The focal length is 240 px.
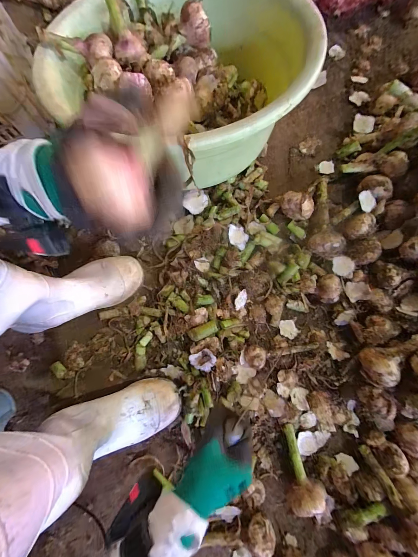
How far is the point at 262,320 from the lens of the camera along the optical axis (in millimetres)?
488

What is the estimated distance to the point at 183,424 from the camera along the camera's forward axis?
0.440m

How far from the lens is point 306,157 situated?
56.0 centimetres

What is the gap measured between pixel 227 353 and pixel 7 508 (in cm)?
33.8

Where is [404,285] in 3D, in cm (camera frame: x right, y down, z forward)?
(35.5, 1.2, 44.1)

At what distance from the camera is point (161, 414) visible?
0.416 meters

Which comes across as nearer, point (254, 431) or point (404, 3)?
point (254, 431)

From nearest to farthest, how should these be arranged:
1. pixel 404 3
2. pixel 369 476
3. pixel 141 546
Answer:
pixel 141 546 → pixel 369 476 → pixel 404 3

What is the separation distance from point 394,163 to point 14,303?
0.680m

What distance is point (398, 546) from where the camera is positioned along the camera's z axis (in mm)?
386

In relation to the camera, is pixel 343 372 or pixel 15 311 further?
pixel 343 372

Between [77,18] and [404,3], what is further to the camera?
[404,3]

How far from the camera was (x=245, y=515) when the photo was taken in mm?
434

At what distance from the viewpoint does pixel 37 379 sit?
485 millimetres

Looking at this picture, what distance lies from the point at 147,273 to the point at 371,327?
440mm

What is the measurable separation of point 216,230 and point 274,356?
272mm

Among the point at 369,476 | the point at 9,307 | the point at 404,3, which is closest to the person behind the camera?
the point at 9,307

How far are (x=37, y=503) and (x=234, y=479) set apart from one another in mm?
199

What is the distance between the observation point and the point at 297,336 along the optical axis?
19.25 inches

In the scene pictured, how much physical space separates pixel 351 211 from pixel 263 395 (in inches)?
15.77

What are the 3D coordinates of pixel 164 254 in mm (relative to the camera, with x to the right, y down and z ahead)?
(-95, -50, 516)

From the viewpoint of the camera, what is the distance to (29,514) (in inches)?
7.45

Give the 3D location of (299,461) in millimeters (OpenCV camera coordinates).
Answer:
(157, 317, 419)
